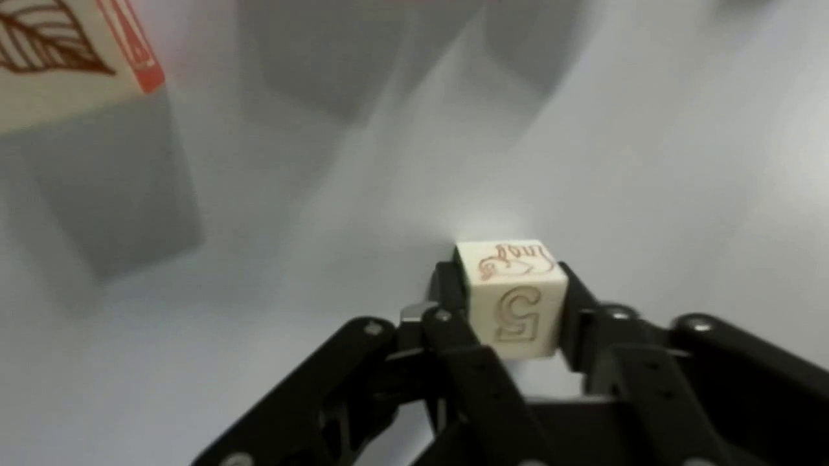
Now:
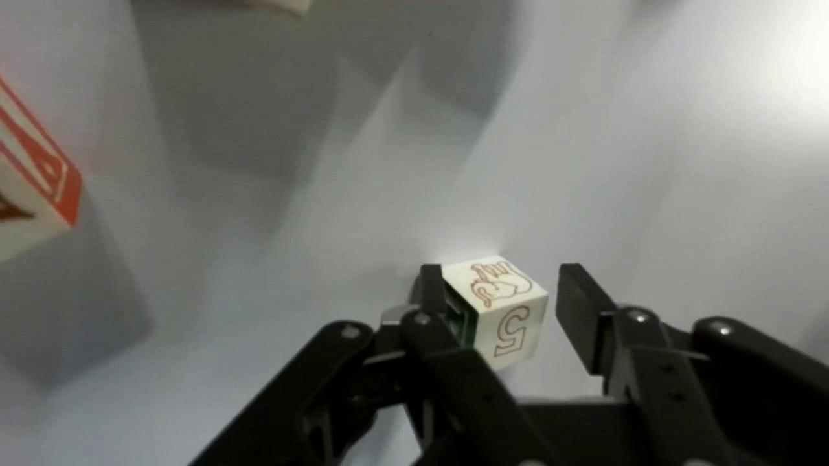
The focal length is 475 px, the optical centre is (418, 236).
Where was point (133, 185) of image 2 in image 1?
[207, 97]
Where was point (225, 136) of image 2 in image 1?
[294, 66]
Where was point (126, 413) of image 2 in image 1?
[163, 322]
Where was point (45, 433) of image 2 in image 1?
[90, 323]
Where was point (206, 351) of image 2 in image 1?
[245, 277]
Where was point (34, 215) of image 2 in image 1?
[115, 72]
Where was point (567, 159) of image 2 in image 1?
[629, 154]
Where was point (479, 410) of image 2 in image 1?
on the gripper
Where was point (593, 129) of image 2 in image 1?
[661, 126]
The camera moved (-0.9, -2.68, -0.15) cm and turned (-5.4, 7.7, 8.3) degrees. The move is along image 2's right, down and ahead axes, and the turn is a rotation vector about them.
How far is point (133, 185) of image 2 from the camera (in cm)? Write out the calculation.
Same point in image 1: (207, 97)
Lens distortion: small
Corrected for the turn = (207, 97) rotated by (5.4, -7.7, -8.3) degrees = (93, 75)
Disparity in y = 75 - 185 = -110 px
Pixels from centre = 75 - 236 = -161 px
Depth = (focal length · move down - pixels from centre · move ahead) / disparity = (475 · (-2.68) - (-161) · (-0.15)) / (-110) = (-1273 - 24.15) / (-110) = -1297.15 / (-110) = 11.8 cm
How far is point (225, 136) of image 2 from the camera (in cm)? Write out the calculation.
Same point in image 1: (294, 66)
Lens distortion: small
Corrected for the turn = (294, 66) rotated by (5.4, -7.7, -8.3) degrees = (187, 30)
Disparity in y = 30 - 136 = -106 px
Pixels from centre = 30 - 236 = -206 px
Depth = (focal length · move down - pixels from centre · move ahead) / disparity = (475 · (-2.68) - (-206) · (-0.15)) / (-106) = (-1273 - 30.9) / (-106) = -1303.9 / (-106) = 12.3 cm
